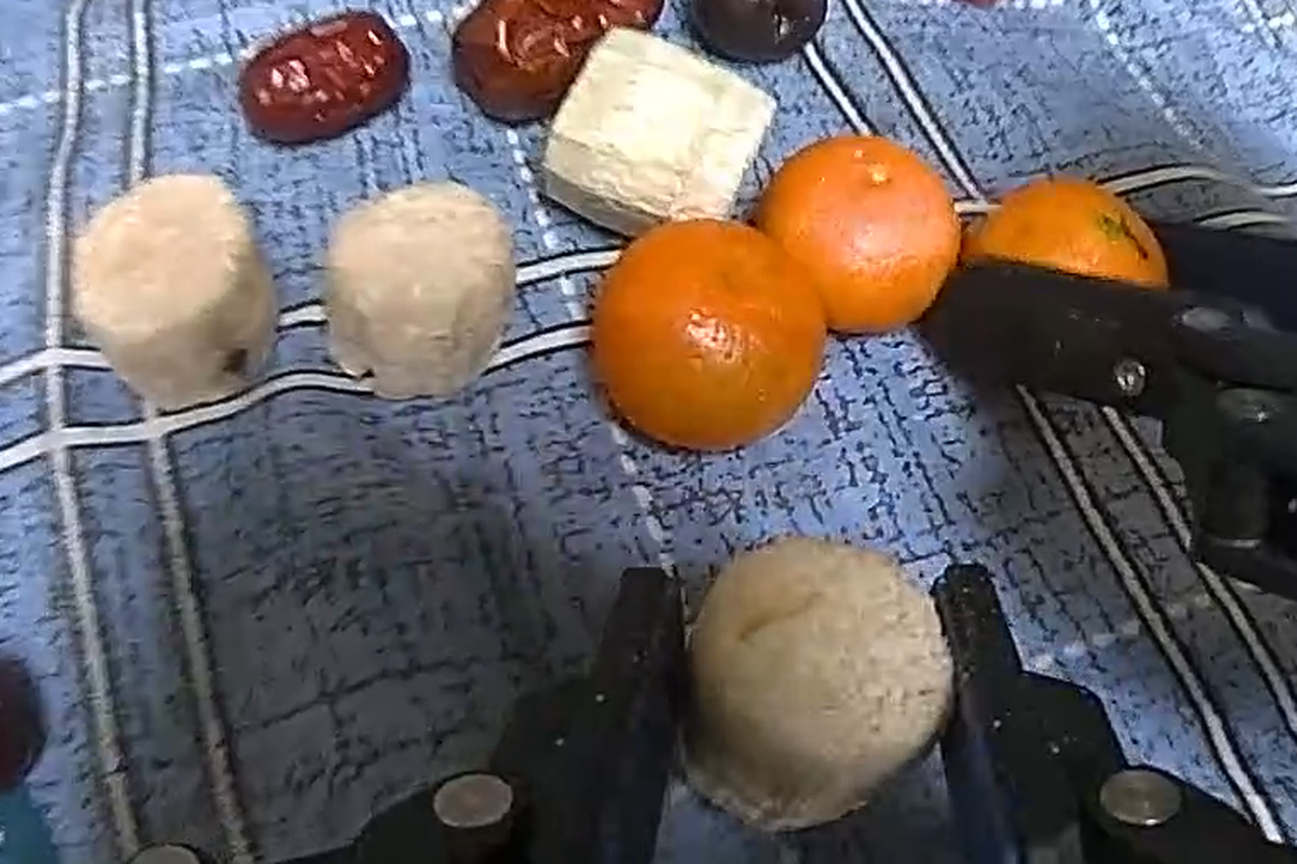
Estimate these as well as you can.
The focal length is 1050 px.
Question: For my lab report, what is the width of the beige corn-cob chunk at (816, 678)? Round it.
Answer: approx. 3 centimeters

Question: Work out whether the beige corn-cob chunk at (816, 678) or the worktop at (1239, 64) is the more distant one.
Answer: the worktop

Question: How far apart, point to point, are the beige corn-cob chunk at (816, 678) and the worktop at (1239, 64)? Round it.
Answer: approx. 23 centimeters

